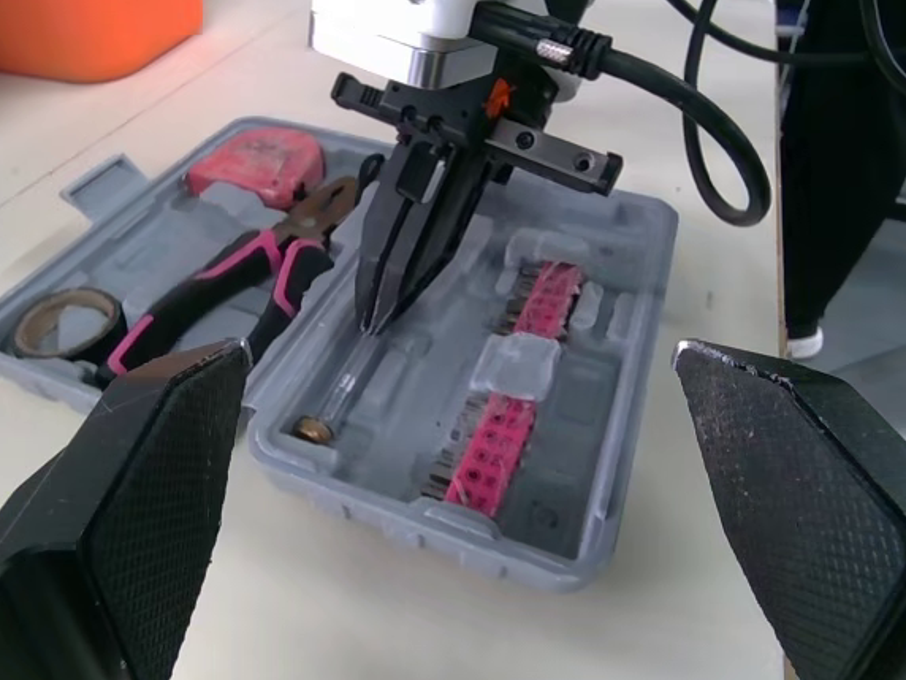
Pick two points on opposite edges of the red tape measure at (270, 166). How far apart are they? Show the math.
Physical span ~ 6.3 cm
Opposite edges: (207, 156), (324, 175)
Apparent span = sqrt((324 - 207)**2 + (175 - 156)**2) = 119 px
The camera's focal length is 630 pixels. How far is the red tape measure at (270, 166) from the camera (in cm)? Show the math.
Distance from the camera = focal length * physical span / apparent span = 630 * 6.3 / 119 = 33.4 cm
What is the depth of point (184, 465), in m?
0.07
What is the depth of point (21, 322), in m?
0.25
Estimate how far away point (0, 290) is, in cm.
29.0
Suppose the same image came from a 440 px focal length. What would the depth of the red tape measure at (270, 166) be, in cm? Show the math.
Distance from the camera = focal length * physical span / apparent span = 440 * 6.3 / 119 = 23.3 cm
